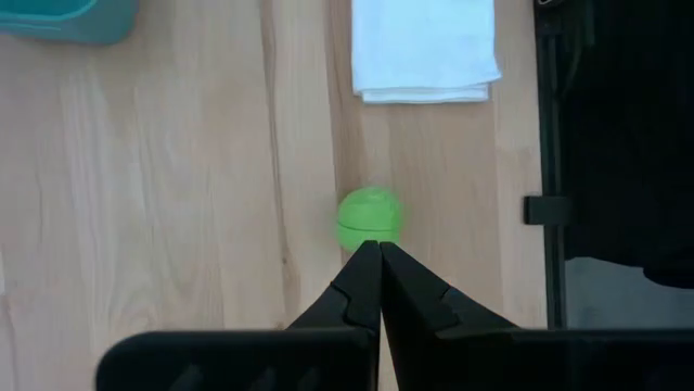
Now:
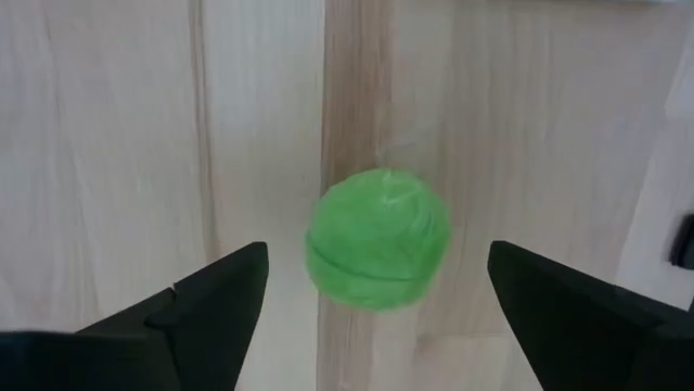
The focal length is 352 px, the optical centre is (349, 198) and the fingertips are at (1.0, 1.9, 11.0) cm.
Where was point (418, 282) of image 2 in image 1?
[391, 232]
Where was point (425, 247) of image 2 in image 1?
[391, 215]
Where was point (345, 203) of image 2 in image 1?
[353, 200]
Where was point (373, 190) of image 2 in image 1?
[365, 193]
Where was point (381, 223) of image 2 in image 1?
[370, 205]
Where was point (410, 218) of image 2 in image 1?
[383, 203]
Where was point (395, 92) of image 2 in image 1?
[367, 151]
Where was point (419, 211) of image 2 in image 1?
[387, 199]
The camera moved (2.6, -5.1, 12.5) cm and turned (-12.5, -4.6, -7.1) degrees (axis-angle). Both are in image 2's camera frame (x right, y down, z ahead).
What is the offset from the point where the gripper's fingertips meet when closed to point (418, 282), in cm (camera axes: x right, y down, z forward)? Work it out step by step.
Match in image 1: (391, 232)
Lens distortion: small
With the camera's turn undone = (391, 232) rotated by (12.5, 4.6, 7.1) degrees = (420, 162)
Disparity in y = 162 - 282 = -120 px
Pixels from centre = 162 - 198 = -36 px
Depth = (focal length * move down - pixels from centre * move ahead) / disparity = (352 * (-5.1) - (-36) * 12.5) / (-120) = (-1795.2 - (-450)) / (-120) = -1345.2 / (-120) = 11.2 cm
Right of the camera = (x - centre x) * depth / focal length = (418 - 349) * 11.2 / 352 = 2.2 cm
Down from the camera = (y - centre y) * depth / focal length = (282 - 198) * 11.2 / 352 = 2.7 cm
From the fingertips = (right, down, depth) - fingertips = (2.2, 2.7, 11.2) - (1.0, 1.9, 11.0) = (1.2, 0.8, 0.2) cm
Between the fingers? yes
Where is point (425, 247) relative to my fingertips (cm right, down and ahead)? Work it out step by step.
Match in image 1: (391, 215)
Lens distortion: small
With the camera's turn undone = (391, 215) rotated by (12.5, 4.6, 7.1) degrees = (423, 145)
Disparity in y = 145 - 247 = -102 px
Pixels from centre = 145 - 198 = -53 px
Depth = (focal length * move down - pixels from centre * move ahead) / disparity = (352 * (-5.1) - (-53) * 12.5) / (-102) = (-1795.2 - (-662.5)) / (-102) = -1132.7 / (-102) = 11.1 cm
Right of the camera = (x - centre x) * depth / focal length = (425 - 349) * 11.1 / 352 = 2.4 cm
Down from the camera = (y - centre y) * depth / focal length = (247 - 198) * 11.1 / 352 = 1.5 cm
From the fingertips = (right, down, depth) - fingertips = (2.4, 1.5, 11.1) - (1.0, 1.9, 11.0) = (1.4, -0.4, 0.1) cm
Between the fingers? yes
